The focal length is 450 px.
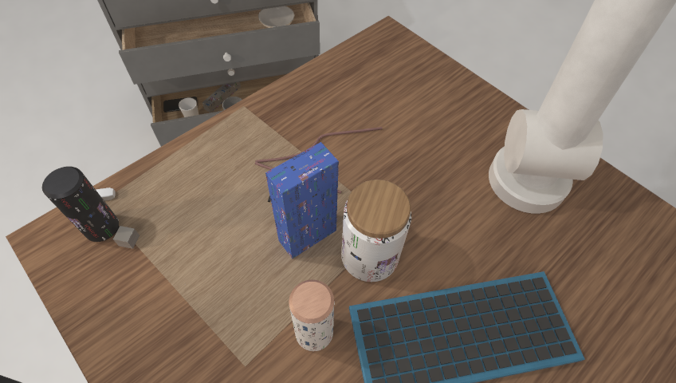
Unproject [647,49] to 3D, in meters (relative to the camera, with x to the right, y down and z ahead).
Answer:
(1.561, -0.713, 2.288)

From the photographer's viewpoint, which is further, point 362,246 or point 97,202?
point 97,202

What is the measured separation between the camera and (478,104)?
0.889 m

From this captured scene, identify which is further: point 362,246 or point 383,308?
point 383,308

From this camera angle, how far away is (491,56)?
7.342ft

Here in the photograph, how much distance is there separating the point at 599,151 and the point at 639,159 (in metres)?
1.534

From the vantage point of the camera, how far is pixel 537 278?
675 millimetres

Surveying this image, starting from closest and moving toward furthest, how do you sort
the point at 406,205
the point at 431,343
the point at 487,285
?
the point at 406,205
the point at 431,343
the point at 487,285

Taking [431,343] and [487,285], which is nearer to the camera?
[431,343]

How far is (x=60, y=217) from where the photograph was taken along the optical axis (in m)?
0.734

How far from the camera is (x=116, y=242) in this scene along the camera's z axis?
0.694 metres

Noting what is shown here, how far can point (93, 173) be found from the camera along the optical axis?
1.808m

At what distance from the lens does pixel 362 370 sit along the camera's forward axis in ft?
1.985

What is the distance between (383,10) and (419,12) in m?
0.191

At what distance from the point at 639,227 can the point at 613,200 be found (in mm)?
57

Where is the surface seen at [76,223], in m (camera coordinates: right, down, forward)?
(-0.378, 0.045, 0.656)

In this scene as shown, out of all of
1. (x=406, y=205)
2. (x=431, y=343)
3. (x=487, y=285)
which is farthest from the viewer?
(x=487, y=285)

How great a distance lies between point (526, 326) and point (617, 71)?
0.353 m

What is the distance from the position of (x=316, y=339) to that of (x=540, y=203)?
1.378 ft

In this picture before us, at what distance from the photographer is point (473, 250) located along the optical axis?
717mm

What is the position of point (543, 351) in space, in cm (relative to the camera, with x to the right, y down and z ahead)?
(27.9, 21.7, 61.6)

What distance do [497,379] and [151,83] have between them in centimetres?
162.7

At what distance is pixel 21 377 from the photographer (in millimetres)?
1389
